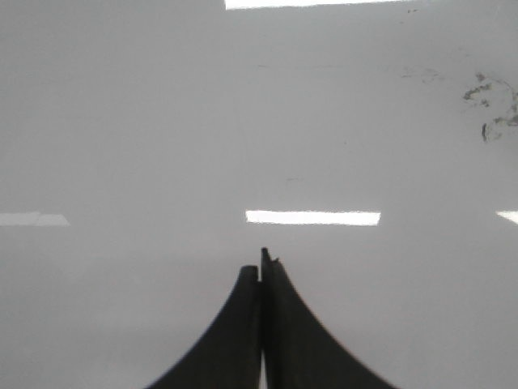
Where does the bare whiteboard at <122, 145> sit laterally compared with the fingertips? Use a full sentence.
In the left-right direction, the bare whiteboard at <122, 145> is displaced from the claw by 12.0 cm to the left.
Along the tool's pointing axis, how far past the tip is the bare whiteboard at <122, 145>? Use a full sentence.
The gripper's remaining advance to be level with the bare whiteboard at <122, 145> is 23.6 cm.
